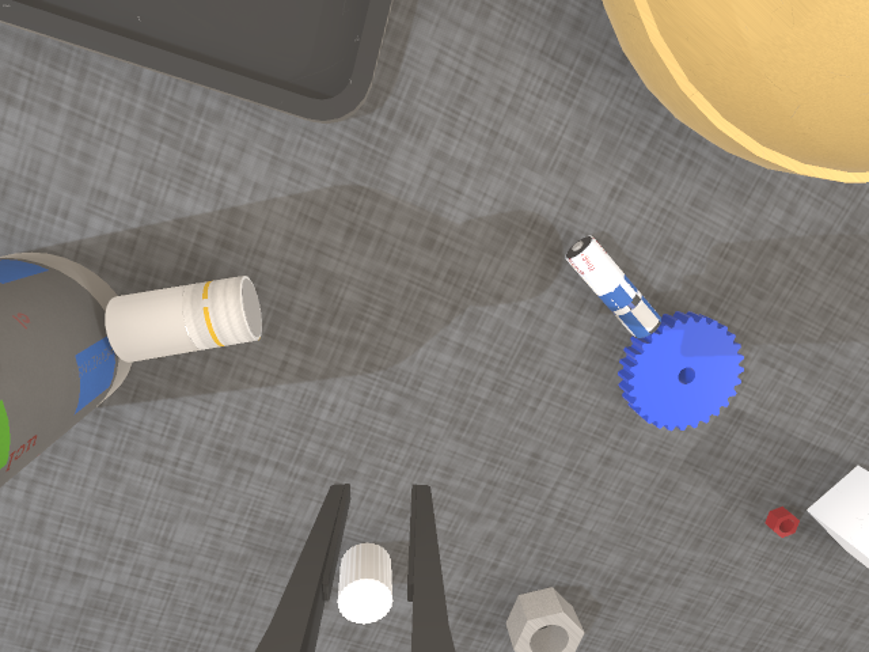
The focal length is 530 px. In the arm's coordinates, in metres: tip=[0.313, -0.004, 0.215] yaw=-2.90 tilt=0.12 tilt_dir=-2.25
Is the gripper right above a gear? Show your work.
Gear: pixel (697, 376)
Going straight down, the gripper lands at: (377, 342)
Error right in the picture ≈ 0.145 m
Error up in the picture ≈ -0.017 m
Picture right, in the arm's axes = (cos(yaw), sin(yaw)) = (cos(-2.90), sin(-2.90)) = (-0.971, -0.239)
Picture up, in the arm's axes = (-sin(yaw), cos(yaw)) = (0.239, -0.971)
Move = error right × picture right + error up × picture up = 0.145 × (-0.971, -0.239) + (-0.017) × (0.239, -0.971) = (-0.145, -0.018) m
Goal = tip + move = (0.313, -0.004) + (-0.145, -0.018) = (0.168, -0.022) m
Distance to move = √((-0.145)² + (-0.018)²) = 0.146 m
Lined up (within 0.02 m)? 0.146 ≥ 0.02, so no
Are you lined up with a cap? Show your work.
Cap: pixel (365, 583)
Going straight down, the gripper lands at: (377, 342)
Error right in the picture ≈ -0.007 m
Error up in the picture ≈ -0.105 m
Picture right, in the arm's axes = (cos(yaw), sin(yaw)) = (cos(-2.90), sin(-2.90)) = (-0.971, -0.239)
Picture up, in the arm's axes = (-sin(yaw), cos(yaw)) = (0.239, -0.971)
Move = error right × picture right + error up × picture up = -0.007 × (-0.971, -0.239) + (-0.105) × (0.239, -0.971) = (-0.018, 0.104) m
Goal = tip + move = (0.313, -0.004) + (-0.018, 0.104) = (0.295, 0.100) m
Distance to move = √((-0.018)² + 0.104²) = 0.106 m
Lined up (within 0.02 m)? 0.106 ≥ 0.02, so no
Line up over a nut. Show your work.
Nut: pixel (541, 614)
Going straight down, the gripper lands at: (377, 342)
Error right in the picture ≈ 0.079 m
Error up in the picture ≈ -0.140 m
Picture right, in the arm's axes = (cos(yaw), sin(yaw)) = (cos(-2.90), sin(-2.90)) = (-0.971, -0.239)
Picture up, in the arm's axes = (-sin(yaw), cos(yaw)) = (0.239, -0.971)
Move = error right × picture right + error up × picture up = 0.079 × (-0.971, -0.239) + (-0.140) × (0.239, -0.971) = (-0.110, 0.117) m
Goal = tip + move = (0.313, -0.004) + (-0.110, 0.117) = (0.203, 0.113) m
Distance to move = √((-0.110)² + 0.117²) = 0.161 m
Lined up before moving (within 0.02 m)? 0.161 ≥ 0.02, so no
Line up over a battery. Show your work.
Battery: pixel (183, 319)
Going straight down, the gripper lands at: (377, 342)
Error right in the picture ≈ -0.071 m
Error up in the picture ≈ 0.018 m
Picture right, in the arm's axes = (cos(yaw), sin(yaw)) = (cos(-2.90), sin(-2.90)) = (-0.971, -0.239)
Picture up, in the arm's axes = (-sin(yaw), cos(yaw)) = (0.239, -0.971)
Move = error right × picture right + error up × picture up = -0.071 × (-0.971, -0.239) + 0.018 × (0.239, -0.971) = (0.073, -0.001) m
Goal = tip + move = (0.313, -0.004) + (0.073, -0.001) = (0.386, -0.005) m
Distance to move = √(0.073² + (-0.001)²) = 0.073 m
Lined up before moving (within 0.02 m)? 0.073 ≥ 0.02, so no
